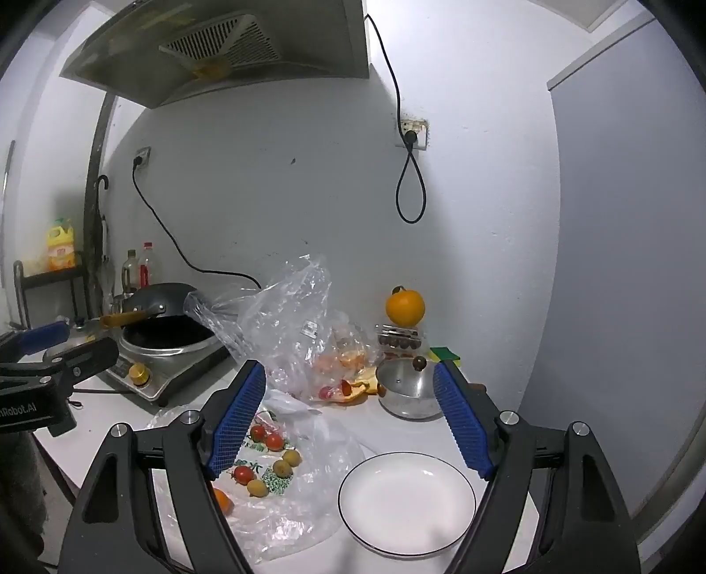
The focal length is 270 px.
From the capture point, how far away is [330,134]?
69.4 centimetres

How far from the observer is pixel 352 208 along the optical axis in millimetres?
727

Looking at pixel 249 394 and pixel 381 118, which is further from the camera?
pixel 381 118

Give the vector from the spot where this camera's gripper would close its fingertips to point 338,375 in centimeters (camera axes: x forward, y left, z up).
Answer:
(39.3, 2.2, -13.7)

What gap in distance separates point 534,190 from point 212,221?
1.018m

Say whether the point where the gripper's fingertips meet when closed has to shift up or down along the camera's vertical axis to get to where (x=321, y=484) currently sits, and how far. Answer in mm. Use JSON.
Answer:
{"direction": "down", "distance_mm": 230}

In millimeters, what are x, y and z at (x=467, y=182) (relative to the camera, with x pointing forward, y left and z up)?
(679, -336, 300)

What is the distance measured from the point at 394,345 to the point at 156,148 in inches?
43.12

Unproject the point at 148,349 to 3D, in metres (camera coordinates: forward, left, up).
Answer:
(0.439, 0.410, -0.125)

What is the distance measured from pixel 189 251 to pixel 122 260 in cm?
40.9

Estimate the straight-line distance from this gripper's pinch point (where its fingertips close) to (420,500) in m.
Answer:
0.301

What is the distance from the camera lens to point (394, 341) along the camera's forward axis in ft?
2.187

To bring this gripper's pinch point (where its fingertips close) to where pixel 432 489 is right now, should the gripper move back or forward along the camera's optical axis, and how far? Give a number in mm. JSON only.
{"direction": "forward", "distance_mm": 163}

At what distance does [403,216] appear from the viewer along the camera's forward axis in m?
0.716

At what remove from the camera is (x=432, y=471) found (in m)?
0.316

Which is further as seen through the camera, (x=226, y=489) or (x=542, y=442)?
(x=226, y=489)

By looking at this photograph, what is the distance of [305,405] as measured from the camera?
43.0cm

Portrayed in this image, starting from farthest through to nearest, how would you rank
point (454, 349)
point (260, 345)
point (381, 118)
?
1. point (454, 349)
2. point (381, 118)
3. point (260, 345)

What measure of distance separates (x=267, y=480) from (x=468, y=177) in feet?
2.730

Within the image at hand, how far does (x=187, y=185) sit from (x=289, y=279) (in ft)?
2.017

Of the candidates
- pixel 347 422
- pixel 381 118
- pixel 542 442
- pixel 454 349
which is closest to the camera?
pixel 542 442

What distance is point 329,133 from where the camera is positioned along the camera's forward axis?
0.694 metres

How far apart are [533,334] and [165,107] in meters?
1.588

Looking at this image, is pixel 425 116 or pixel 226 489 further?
pixel 425 116

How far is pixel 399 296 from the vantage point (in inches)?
25.45

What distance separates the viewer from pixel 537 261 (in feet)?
2.267

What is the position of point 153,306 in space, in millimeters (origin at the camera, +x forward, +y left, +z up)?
(543, 478, -43)
